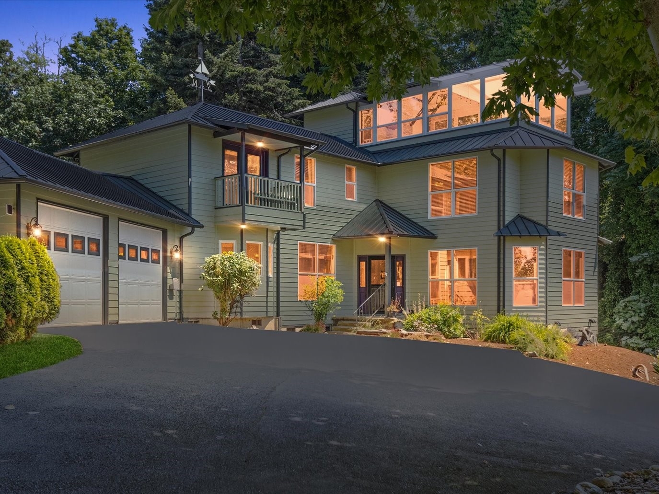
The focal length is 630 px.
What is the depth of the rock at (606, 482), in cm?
501.6
